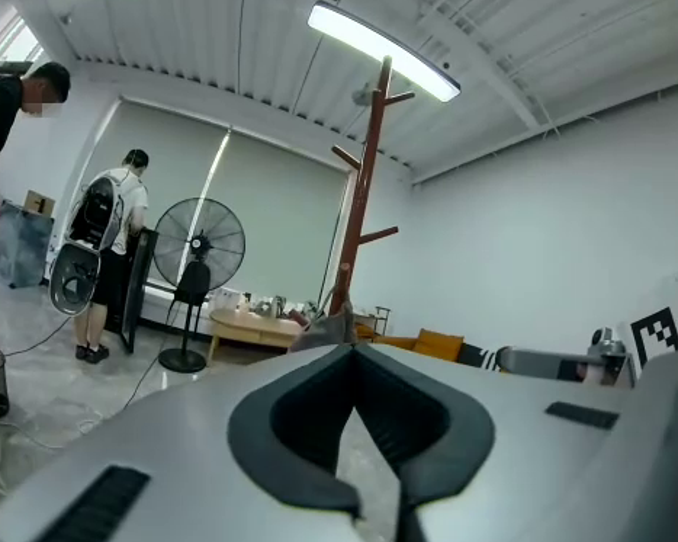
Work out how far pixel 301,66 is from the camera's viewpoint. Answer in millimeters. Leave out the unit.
1541
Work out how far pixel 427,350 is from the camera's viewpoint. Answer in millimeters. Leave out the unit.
2138
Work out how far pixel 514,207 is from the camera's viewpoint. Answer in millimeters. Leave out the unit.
1685
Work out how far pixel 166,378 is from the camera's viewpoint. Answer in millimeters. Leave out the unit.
1360
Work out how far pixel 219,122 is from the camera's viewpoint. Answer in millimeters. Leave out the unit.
2146
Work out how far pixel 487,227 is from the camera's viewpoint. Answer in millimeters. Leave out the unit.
1957
